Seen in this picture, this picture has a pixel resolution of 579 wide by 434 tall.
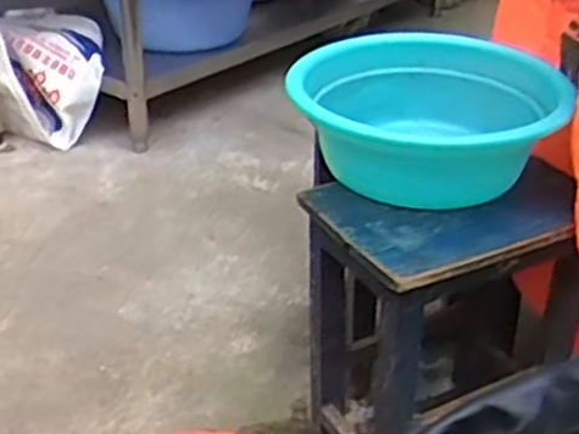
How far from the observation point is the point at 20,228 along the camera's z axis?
1.690 m

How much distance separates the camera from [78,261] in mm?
1582

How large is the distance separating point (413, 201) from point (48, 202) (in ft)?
3.366

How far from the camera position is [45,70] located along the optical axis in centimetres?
205.3

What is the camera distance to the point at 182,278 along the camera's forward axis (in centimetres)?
155.3

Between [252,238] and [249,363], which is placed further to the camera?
[252,238]

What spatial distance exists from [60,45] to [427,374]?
1.293 metres

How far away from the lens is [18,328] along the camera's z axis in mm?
1409

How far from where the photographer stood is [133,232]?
1.665m

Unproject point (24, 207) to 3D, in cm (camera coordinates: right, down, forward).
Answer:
(-56.8, -2.0, 176.7)

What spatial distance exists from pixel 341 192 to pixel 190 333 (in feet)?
1.681

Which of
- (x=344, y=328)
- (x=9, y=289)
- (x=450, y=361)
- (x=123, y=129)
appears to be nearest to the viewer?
(x=344, y=328)

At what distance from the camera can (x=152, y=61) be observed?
2.086m

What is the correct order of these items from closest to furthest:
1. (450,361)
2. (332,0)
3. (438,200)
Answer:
(438,200) → (450,361) → (332,0)

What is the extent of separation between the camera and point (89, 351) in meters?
1.353

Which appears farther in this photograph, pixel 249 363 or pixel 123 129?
pixel 123 129

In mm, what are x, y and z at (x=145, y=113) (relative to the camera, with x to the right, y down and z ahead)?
(-358, -257, 2046)

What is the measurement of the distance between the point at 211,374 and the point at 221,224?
0.435m

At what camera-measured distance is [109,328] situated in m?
1.416

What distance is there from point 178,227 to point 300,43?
900 millimetres

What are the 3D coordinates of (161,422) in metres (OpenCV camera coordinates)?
(-0.194, 0.312, 1.248)

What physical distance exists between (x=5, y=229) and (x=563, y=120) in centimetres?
119.4

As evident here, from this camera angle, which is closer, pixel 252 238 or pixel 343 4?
pixel 252 238
